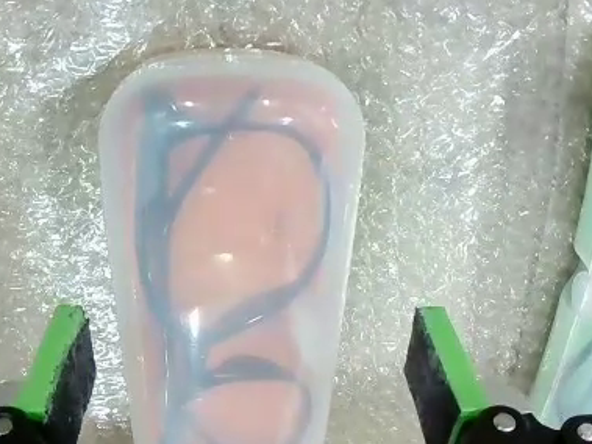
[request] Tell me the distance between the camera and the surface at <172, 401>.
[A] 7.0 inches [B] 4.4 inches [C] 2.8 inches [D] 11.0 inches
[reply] A
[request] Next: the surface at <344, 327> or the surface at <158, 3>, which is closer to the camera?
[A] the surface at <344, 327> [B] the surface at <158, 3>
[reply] B
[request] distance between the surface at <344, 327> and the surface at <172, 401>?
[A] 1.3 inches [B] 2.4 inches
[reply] B
